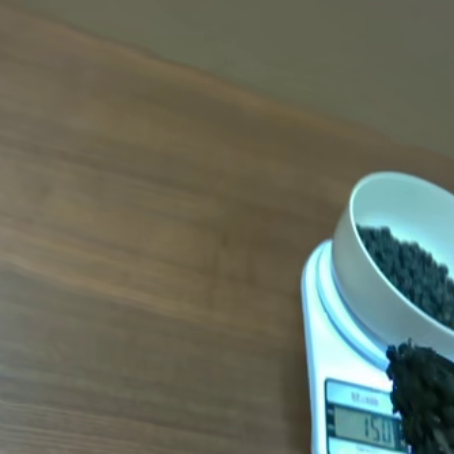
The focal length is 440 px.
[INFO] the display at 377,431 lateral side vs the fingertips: Right
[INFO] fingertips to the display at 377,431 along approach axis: 14.4 centimeters
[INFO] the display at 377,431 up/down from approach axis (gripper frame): Down: 21.1 centimeters
